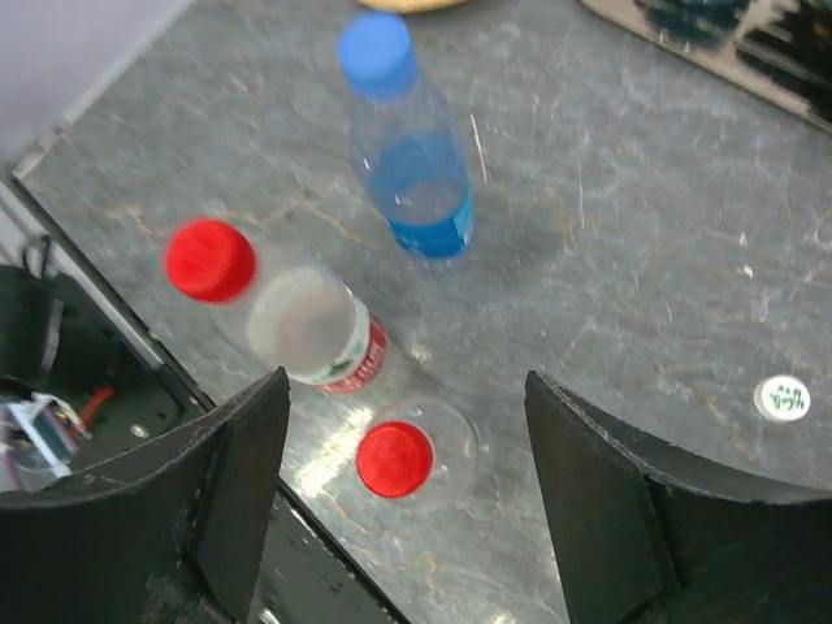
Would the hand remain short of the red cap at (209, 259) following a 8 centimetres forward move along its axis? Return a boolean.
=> False
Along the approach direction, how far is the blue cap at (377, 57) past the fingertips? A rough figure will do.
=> I'd say 14 centimetres.
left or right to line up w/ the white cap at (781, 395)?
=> Looks like right.
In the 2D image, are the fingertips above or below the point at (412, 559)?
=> The fingertips appear above the point at (412, 559) in the 2D image.
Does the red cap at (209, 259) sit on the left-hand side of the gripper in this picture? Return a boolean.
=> True
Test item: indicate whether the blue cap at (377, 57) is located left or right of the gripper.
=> Easy: left.
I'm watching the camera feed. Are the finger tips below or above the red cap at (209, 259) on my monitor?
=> The finger tips appear below the red cap at (209, 259) in the image.
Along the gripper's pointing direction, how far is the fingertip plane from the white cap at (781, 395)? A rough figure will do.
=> 9 centimetres from the fingertips.
